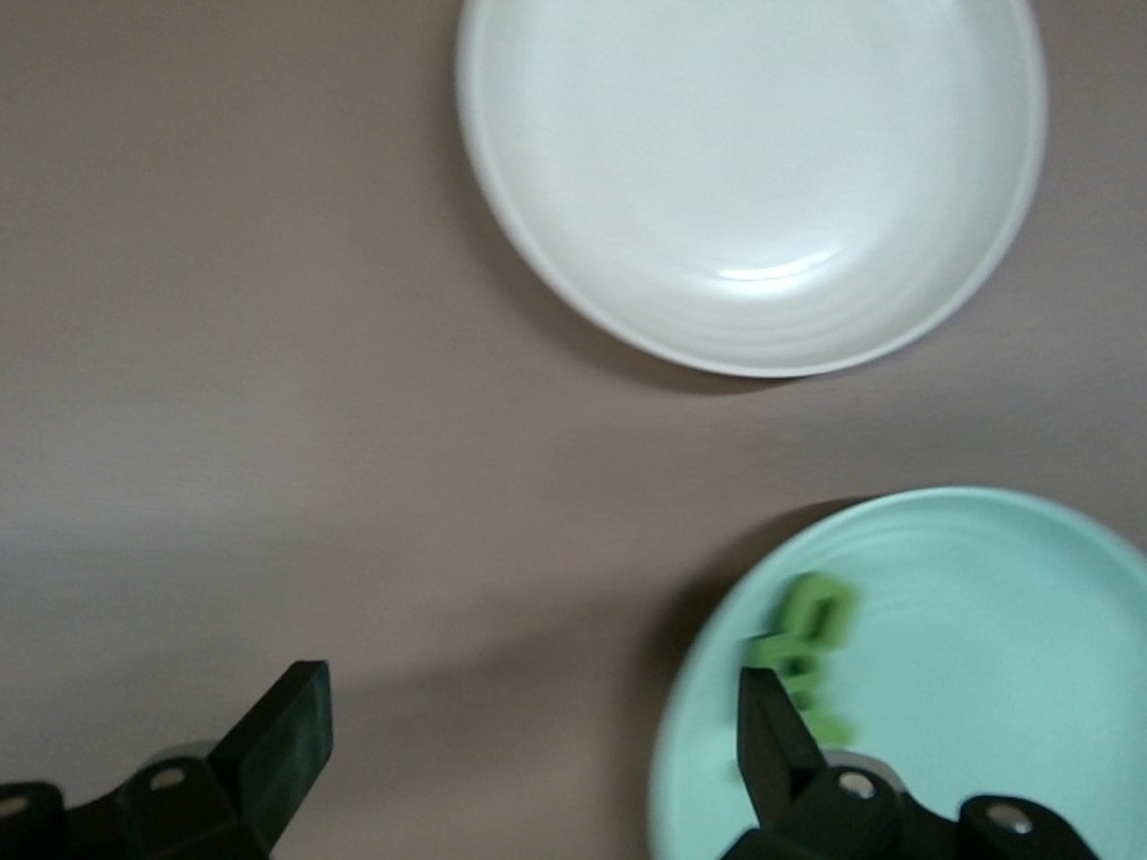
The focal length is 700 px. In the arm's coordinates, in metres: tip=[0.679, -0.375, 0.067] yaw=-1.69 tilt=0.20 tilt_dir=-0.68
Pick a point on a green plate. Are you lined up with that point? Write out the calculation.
Green plate: at (990, 670)
Spot straight below the gripper: (526, 639)
Gap right in the image ≈ 0.165 m
Gap up in the image ≈ -0.017 m
Image right, in the arm's axes = (cos(yaw), sin(yaw)) = (cos(-1.69), sin(-1.69)) = (-0.119, -0.993)
Image up, in the arm's axes = (-sin(yaw), cos(yaw)) = (0.993, -0.119)
Move = gap right × image right + gap up × image up = 0.165 × (-0.119, -0.993) + (-0.017) × (0.993, -0.119) = (-0.037, -0.162) m
Target = tip + move = (0.679, -0.375) + (-0.037, -0.162) = (0.642, -0.537) m
Distance to move = √((-0.037)² + (-0.162)²) = 0.166 m
Lined up (within 0.02 m)? 0.166 ≥ 0.02, so no
